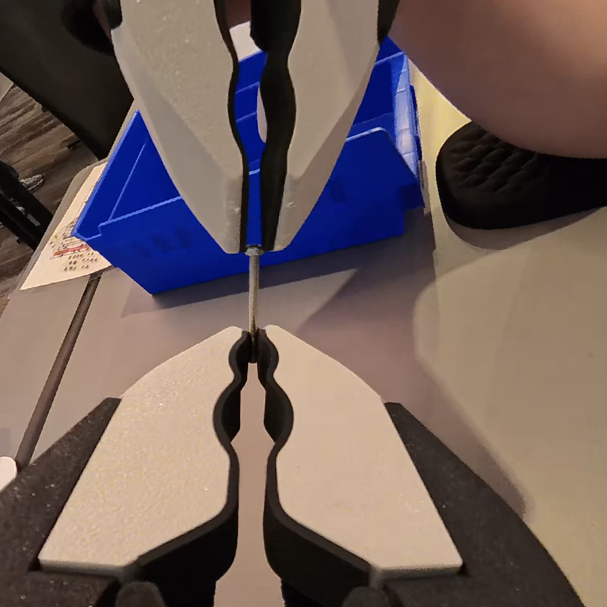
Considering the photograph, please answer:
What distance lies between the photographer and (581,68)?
276 millimetres

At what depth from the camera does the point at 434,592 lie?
59 mm

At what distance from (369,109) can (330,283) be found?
0.222 metres

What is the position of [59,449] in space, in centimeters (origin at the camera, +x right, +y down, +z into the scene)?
(-4.6, 2.8, 7.5)

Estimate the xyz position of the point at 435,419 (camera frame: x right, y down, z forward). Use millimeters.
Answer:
(78, 73, 269)

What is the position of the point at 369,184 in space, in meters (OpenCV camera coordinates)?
(0.044, -0.082, 0.336)

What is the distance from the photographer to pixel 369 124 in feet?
1.633

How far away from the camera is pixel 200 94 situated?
0.347 feet

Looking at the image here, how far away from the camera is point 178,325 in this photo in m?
0.413

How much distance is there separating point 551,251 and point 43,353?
1.624ft

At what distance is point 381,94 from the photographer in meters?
0.482

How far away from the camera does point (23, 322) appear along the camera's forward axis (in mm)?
535

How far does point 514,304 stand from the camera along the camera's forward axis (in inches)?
11.94

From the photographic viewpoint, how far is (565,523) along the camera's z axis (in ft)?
0.702
